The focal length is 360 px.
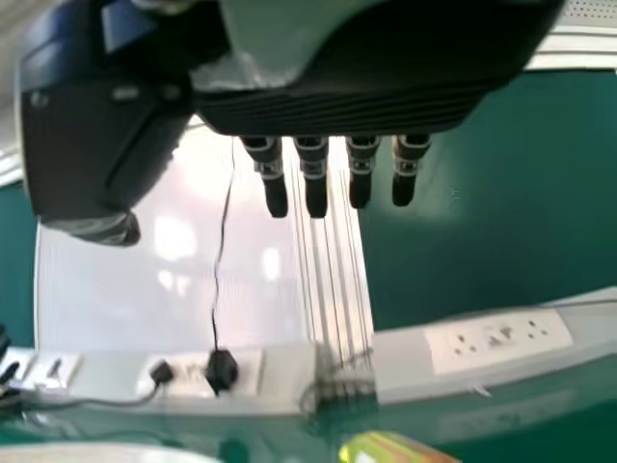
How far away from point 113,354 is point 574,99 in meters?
1.03

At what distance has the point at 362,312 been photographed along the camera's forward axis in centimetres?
60.0

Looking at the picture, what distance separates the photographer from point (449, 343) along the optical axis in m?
0.51

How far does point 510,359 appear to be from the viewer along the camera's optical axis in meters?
0.46

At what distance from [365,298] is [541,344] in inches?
11.37

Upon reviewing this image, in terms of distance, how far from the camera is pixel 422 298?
0.58 m

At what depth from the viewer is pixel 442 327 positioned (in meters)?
0.54

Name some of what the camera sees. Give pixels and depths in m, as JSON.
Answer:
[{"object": "biscuit packet", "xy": [391, 448], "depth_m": 0.187}]

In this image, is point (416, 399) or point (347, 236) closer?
point (416, 399)

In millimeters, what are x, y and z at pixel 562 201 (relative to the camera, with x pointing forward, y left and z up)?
(573, -418, 55)

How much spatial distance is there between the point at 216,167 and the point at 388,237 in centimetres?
36.8

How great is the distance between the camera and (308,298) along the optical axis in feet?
2.03

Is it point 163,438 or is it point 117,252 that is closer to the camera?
point 163,438

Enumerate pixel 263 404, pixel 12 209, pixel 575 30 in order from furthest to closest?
pixel 12 209 > pixel 575 30 > pixel 263 404

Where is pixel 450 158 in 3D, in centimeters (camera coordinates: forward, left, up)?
(62.7, -22.0, 13.2)

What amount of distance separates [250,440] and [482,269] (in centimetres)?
44.0

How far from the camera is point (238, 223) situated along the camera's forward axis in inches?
26.46

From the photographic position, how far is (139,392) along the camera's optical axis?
0.53 meters
